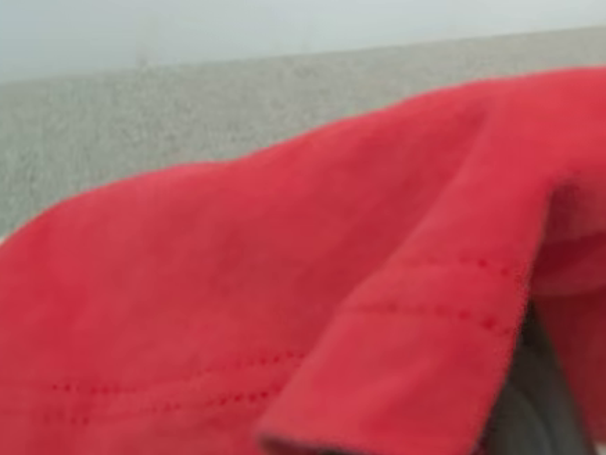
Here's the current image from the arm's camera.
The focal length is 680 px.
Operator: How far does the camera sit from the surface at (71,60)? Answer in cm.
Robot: Approximately 43.0 centimeters.
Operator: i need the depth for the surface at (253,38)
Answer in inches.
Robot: Close to 17.9 inches.
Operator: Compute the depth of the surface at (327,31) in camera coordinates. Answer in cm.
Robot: Somewhere near 46.6 centimeters.
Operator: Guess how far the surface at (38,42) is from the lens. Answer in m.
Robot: 0.420 meters or so.
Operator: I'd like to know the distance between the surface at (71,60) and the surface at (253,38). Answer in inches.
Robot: 4.3 inches or so.
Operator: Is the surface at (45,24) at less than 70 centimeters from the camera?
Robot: yes
